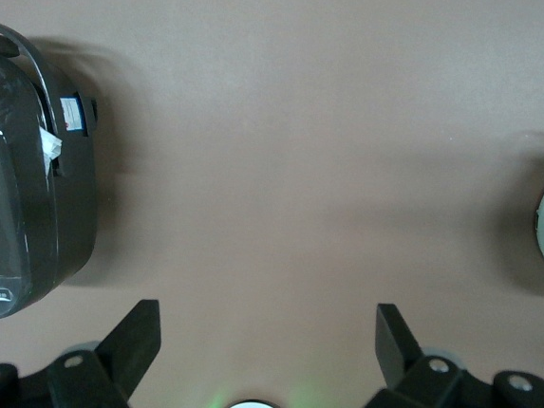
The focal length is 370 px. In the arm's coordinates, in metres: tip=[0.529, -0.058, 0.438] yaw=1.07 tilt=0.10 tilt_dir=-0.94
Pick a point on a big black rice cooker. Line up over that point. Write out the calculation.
Big black rice cooker: pixel (32, 210)
Where the gripper would land: (296, 175)
Error right in the picture ≈ -0.320 m
Error up in the picture ≈ -0.015 m
Picture right, in the arm's axes = (cos(yaw), sin(yaw)) = (cos(1.07), sin(1.07)) = (0.480, 0.877)
Picture up, in the arm's axes = (-sin(yaw), cos(yaw)) = (-0.877, 0.480)
Move = error right × picture right + error up × picture up = -0.320 × (0.480, 0.877) + (-0.015) × (-0.877, 0.480) = (-0.140, -0.288) m
Goal = tip + move = (0.529, -0.058) + (-0.140, -0.288) = (0.389, -0.346) m
Length of the move = √((-0.140)² + (-0.288)²) = 0.320 m
Lined up already (within 0.02 m)? 0.320 ≥ 0.02, so no
